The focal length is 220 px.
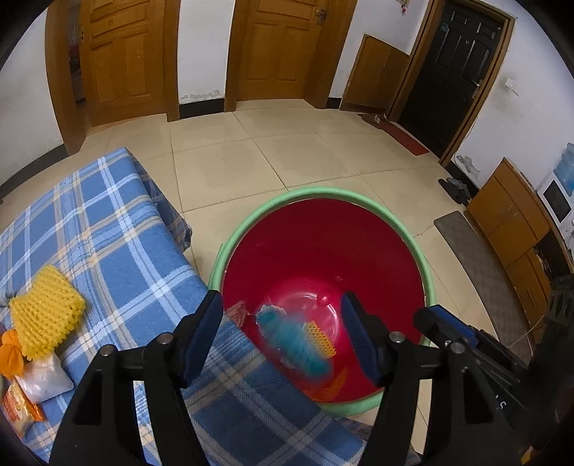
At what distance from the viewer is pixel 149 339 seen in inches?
4.95

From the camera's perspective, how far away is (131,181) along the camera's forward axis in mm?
209

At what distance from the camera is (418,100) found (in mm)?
1810

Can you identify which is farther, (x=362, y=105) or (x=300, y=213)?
(x=362, y=105)

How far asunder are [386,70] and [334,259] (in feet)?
7.89

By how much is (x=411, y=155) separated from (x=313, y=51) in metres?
1.34

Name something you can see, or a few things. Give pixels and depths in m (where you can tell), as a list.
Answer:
- clear plastic bag (42, 380)
- orange scrap (10, 354)
- orange snack packet (18, 409)
- medicine box (295, 344)
- yellow foam net (45, 315)
- blue plaid table (118, 250): 0.160 m

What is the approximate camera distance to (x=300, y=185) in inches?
43.73

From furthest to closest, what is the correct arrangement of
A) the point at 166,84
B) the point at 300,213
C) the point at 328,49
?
the point at 328,49 → the point at 166,84 → the point at 300,213

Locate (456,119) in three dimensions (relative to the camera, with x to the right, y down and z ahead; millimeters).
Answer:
(1745, -1194, 1475)

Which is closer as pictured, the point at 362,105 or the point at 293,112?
the point at 293,112

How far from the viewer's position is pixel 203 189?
0.98 meters

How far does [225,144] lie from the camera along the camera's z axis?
122.8 cm

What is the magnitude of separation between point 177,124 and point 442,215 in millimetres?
1962

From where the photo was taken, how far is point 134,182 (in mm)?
209

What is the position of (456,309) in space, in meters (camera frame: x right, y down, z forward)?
(0.844, 0.356, 0.799)

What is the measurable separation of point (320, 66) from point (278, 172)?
4.432 feet

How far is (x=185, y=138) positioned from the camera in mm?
1222
